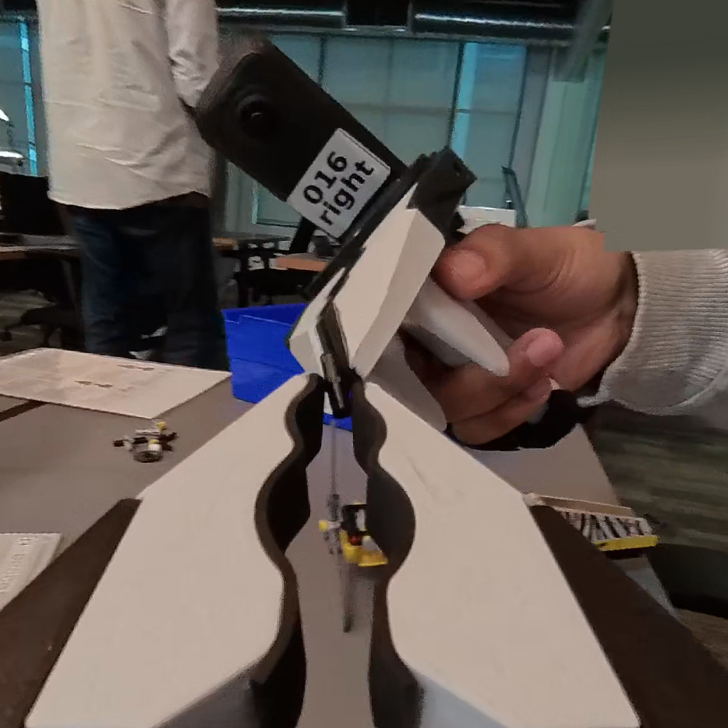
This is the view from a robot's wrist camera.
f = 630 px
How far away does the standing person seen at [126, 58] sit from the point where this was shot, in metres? 1.521 meters
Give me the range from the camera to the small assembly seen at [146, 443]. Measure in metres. 0.569 meters
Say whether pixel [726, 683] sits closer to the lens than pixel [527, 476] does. yep
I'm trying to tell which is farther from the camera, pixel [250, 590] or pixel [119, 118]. pixel [119, 118]
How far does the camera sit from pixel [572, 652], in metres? 0.069 meters
